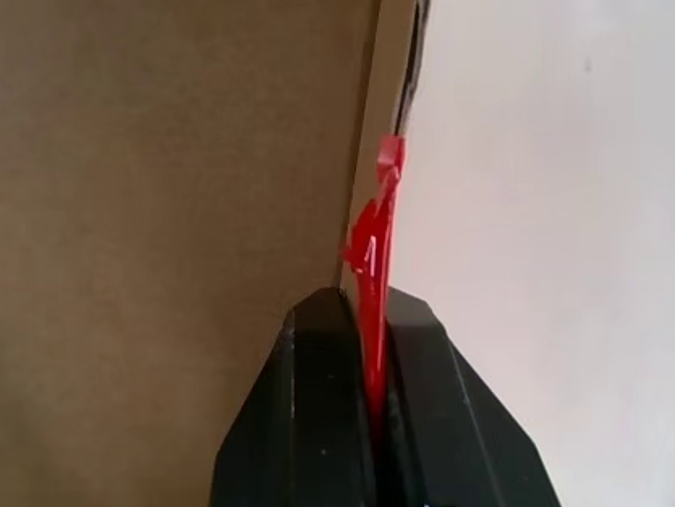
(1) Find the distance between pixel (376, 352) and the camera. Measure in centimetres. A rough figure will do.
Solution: 7 cm.
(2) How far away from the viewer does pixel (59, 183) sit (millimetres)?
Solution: 112 mm.
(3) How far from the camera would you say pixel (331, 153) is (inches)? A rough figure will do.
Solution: 4 in.
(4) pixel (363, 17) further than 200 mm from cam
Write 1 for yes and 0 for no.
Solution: 0
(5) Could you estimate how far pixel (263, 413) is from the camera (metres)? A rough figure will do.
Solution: 0.06 m.
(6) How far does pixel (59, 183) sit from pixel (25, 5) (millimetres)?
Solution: 32 mm.
